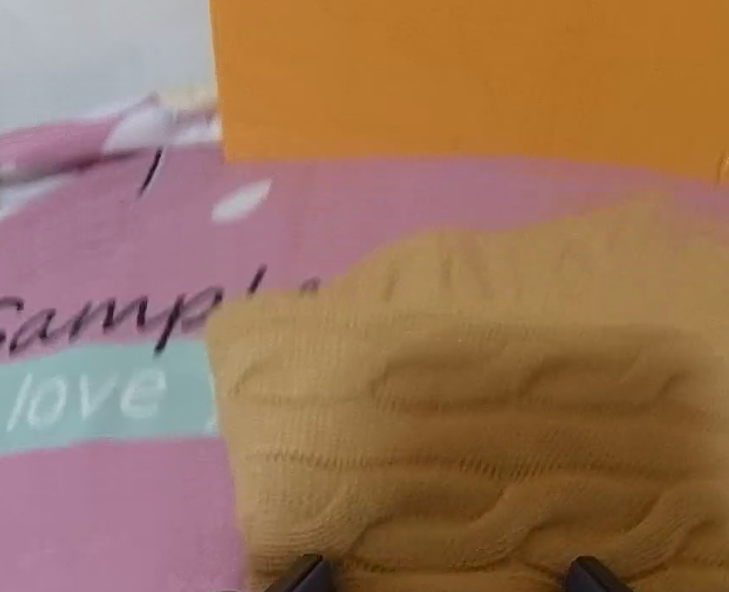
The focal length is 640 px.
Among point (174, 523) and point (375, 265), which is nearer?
point (174, 523)

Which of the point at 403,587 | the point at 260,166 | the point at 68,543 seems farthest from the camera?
the point at 260,166

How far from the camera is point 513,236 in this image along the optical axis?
0.258 metres

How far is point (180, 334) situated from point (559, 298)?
0.148 m

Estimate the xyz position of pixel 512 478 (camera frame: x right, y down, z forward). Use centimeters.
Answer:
(3.9, 4.9, 16.2)

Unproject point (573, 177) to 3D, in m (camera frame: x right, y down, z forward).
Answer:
(0.106, -0.064, 0.315)

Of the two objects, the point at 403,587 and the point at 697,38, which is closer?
the point at 403,587

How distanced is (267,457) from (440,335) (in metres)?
0.066

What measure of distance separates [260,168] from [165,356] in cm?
13.9

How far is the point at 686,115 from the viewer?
0.307 meters

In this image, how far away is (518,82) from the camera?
0.312m

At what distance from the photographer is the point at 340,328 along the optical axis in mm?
202

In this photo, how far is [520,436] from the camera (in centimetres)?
17.0

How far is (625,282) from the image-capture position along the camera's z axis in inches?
9.45

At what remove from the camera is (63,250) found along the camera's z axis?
29.0cm

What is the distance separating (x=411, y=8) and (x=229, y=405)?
0.217 m

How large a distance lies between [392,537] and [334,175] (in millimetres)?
216

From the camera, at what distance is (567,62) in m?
0.302

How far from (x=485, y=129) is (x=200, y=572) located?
0.257 m

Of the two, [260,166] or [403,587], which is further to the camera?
[260,166]

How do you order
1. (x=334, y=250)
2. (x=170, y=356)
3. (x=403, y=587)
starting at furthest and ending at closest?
(x=334, y=250), (x=170, y=356), (x=403, y=587)

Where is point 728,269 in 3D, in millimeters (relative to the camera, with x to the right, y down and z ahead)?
(162, -18, 254)

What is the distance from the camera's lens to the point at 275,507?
160 millimetres
